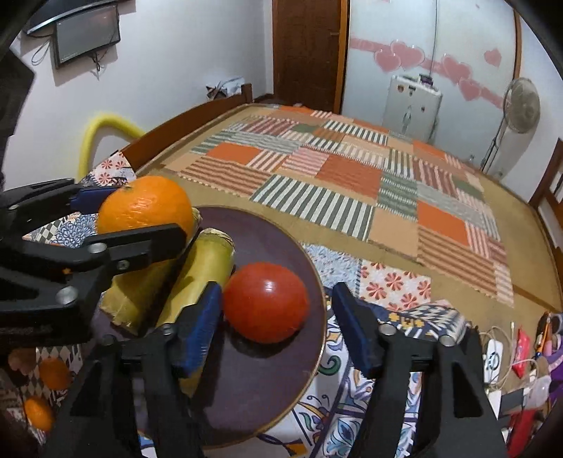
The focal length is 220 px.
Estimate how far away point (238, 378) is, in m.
0.112
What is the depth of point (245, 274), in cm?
11.8
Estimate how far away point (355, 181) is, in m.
0.582
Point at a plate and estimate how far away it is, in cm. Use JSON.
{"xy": [260, 387], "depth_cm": 10.4}
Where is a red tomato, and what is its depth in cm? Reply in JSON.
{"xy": [265, 301], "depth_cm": 10.8}
